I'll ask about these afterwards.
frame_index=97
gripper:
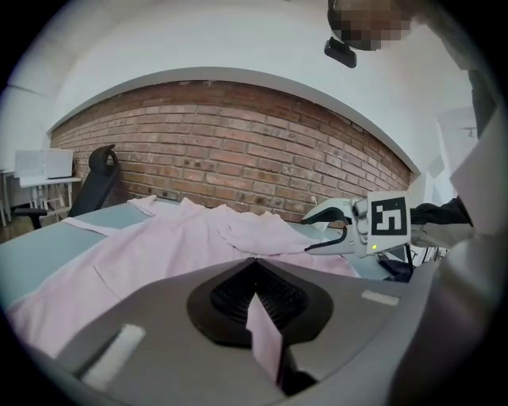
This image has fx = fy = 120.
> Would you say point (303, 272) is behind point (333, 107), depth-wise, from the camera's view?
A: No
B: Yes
A
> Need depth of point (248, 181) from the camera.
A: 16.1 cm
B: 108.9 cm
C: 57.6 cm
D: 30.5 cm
C
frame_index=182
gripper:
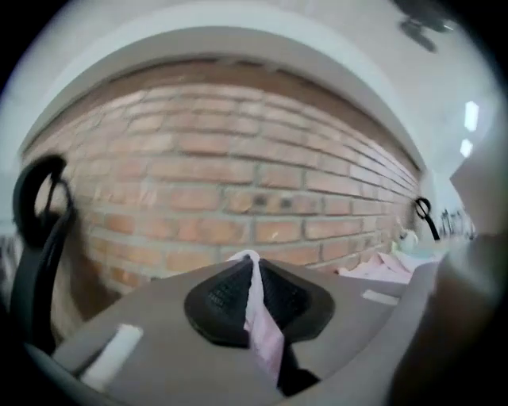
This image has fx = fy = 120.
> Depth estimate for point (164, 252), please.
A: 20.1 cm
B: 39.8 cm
A
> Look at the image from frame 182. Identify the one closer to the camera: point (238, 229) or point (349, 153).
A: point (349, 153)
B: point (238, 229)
B
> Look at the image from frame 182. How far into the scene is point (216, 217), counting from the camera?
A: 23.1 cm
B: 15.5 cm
A
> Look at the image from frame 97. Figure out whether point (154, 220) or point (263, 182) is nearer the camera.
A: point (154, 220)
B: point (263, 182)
A
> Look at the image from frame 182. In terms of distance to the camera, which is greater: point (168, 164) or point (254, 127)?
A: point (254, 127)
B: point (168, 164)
A
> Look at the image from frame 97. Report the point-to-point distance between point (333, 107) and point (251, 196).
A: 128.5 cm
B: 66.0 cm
B
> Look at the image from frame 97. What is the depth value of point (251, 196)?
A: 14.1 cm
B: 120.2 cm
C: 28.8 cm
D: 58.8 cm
D
